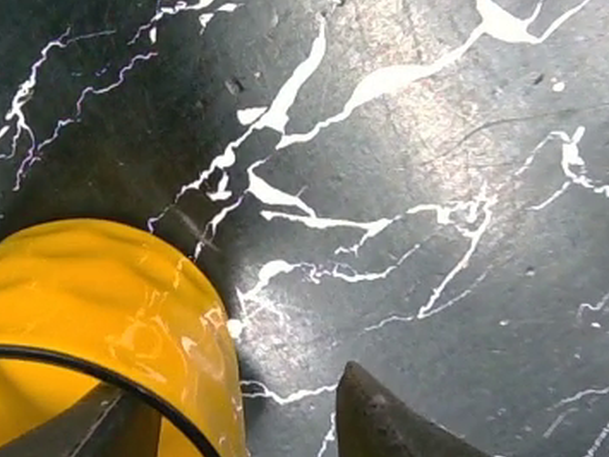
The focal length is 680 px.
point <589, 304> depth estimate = 211 millimetres.
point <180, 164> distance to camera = 185 millimetres.
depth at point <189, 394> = 127 millimetres.
